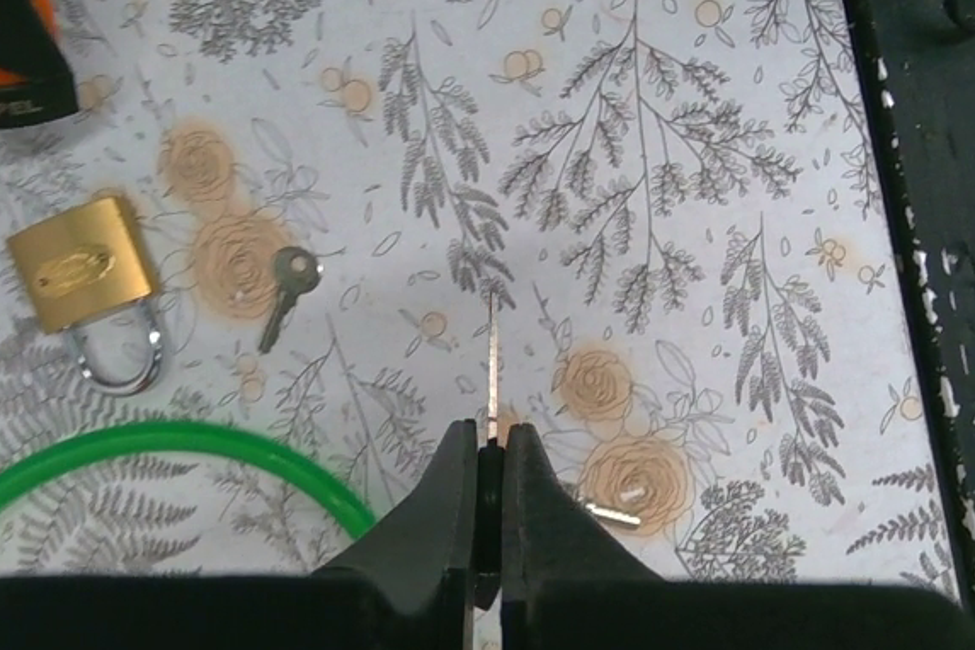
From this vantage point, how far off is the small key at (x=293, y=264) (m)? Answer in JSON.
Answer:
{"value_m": 0.280}
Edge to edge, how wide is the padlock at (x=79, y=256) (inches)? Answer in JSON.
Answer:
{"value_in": 1.9}
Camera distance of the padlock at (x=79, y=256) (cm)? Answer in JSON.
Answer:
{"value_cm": 27.0}
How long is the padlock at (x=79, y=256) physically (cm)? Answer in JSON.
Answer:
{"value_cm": 7.3}
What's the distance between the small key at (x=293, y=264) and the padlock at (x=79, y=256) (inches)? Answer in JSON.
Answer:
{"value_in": 3.1}
